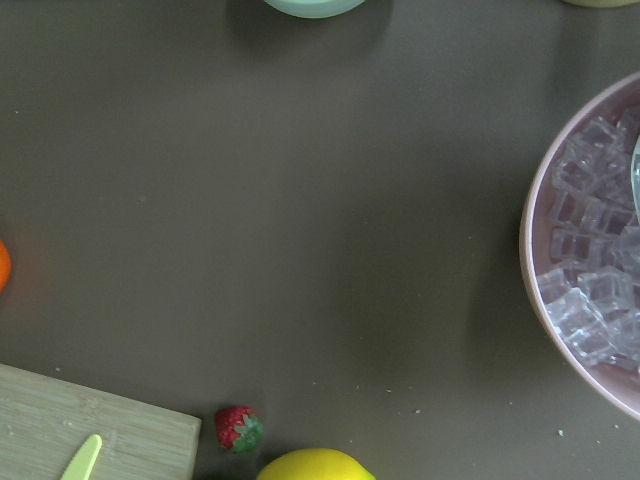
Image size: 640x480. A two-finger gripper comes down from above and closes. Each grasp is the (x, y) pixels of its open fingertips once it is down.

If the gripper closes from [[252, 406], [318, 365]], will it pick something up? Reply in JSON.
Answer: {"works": false, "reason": "finger_hits_object"}

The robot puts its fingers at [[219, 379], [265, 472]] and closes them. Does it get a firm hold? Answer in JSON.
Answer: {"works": true}

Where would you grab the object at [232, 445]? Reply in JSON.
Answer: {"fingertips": [[215, 443], [268, 404]]}

